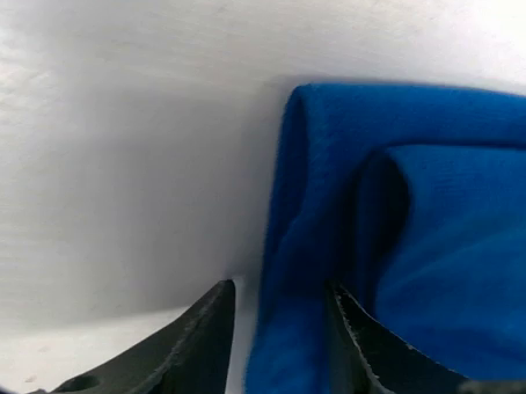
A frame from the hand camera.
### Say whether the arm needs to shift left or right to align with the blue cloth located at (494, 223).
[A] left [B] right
B

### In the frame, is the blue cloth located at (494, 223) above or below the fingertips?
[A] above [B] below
A

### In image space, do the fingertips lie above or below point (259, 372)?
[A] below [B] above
B

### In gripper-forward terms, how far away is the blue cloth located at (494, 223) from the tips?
1.9 cm

